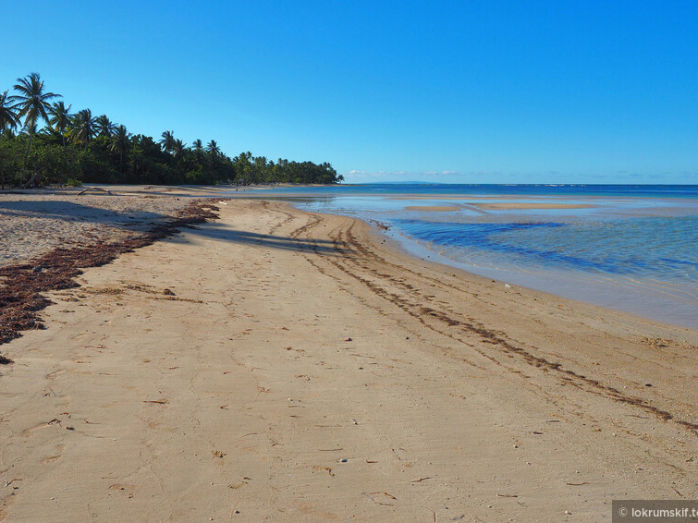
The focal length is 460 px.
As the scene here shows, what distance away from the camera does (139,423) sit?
11.5 feet

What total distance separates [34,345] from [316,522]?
3.92 metres

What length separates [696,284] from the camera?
11.6 metres

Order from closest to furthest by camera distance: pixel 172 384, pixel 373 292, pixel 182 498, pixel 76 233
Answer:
pixel 182 498, pixel 172 384, pixel 373 292, pixel 76 233

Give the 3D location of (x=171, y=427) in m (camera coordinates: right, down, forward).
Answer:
(-1.35, 1.26, 3.51)

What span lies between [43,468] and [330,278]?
8.22m

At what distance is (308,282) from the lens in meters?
10.2

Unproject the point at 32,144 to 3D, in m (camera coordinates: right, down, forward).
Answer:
(-34.18, -12.64, 50.21)

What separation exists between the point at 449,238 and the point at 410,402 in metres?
18.1

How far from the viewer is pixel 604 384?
499 centimetres

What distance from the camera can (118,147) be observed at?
73.4 m

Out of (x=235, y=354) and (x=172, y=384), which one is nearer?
(x=172, y=384)

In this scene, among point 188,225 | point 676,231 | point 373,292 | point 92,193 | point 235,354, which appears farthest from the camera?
point 92,193

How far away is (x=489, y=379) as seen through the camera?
16.3ft

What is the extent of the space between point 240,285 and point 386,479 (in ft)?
21.9

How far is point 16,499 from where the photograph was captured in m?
2.60

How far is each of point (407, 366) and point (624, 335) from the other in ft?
13.5

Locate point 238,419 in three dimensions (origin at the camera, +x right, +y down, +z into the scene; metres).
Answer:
(-0.89, 1.27, 3.71)

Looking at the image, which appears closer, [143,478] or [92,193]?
[143,478]

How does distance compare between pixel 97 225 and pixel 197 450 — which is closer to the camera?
pixel 197 450

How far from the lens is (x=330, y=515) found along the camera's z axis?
8.82ft

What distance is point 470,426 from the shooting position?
12.6 feet

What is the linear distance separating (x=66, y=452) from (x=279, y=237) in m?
15.8
